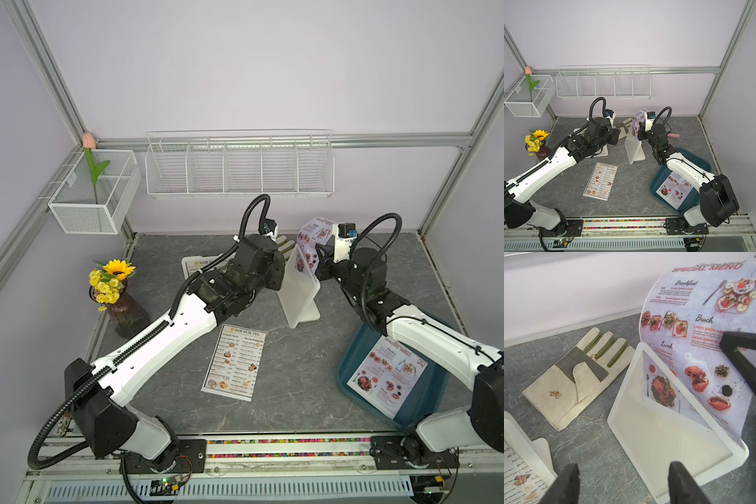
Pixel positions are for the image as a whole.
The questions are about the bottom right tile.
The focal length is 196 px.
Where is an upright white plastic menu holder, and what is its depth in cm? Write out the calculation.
Pixel: (670, 436)
Edge pixels: (618, 393), (715, 478)
Size in the image = sqrt((715 - 618)**2 + (478 - 393)**2) = 129 px
Actual size ~ 17.7 cm
Distance = focal length * actual size / size in the image = 196 * 17.7 / 129 = 26.9 cm
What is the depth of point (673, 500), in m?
0.09
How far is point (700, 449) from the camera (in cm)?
23.4
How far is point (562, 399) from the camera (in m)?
0.43
